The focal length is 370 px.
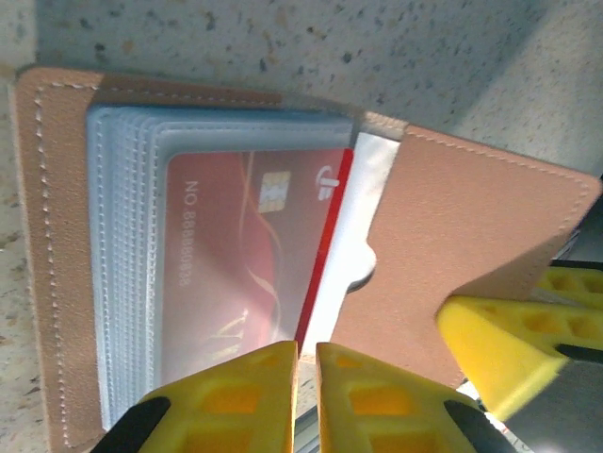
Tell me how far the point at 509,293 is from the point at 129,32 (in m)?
0.14

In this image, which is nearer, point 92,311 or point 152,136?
point 152,136

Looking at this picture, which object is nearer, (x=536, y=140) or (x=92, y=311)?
(x=92, y=311)

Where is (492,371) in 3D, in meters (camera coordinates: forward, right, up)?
(0.119, 0.062, -0.047)

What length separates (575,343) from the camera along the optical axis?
10.9cm

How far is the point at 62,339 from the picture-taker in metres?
0.09

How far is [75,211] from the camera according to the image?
7.8 centimetres

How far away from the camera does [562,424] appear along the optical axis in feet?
0.37

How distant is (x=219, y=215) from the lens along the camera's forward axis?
86 mm

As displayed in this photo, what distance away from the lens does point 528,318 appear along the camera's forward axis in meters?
0.12

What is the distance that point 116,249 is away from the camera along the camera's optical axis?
0.264ft

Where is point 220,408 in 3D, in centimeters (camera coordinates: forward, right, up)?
(7.1, -1.6, -3.5)

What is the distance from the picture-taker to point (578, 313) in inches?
4.62

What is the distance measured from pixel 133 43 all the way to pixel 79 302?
61 mm

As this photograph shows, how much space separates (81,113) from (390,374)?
3.12 inches

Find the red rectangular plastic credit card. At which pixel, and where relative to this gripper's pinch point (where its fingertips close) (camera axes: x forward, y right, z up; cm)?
[245,255], offset (0.3, -1.6, 2.7)

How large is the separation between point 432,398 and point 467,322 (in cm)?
7.1

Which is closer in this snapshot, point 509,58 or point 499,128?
point 509,58
